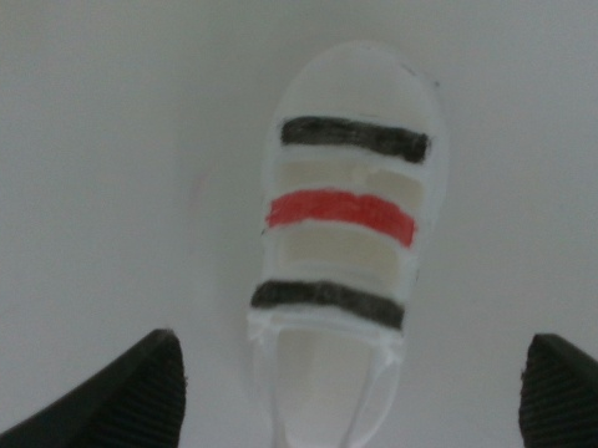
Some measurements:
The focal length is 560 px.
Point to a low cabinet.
I can't answer that: there isn't a low cabinet in the photo.
Find the shoe. Give the pixel, then the depth in millimetres.
column 345, row 224, 147 mm
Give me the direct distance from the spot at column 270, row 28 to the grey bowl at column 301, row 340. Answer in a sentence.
I can't answer that: there isn't a grey bowl in the photo.
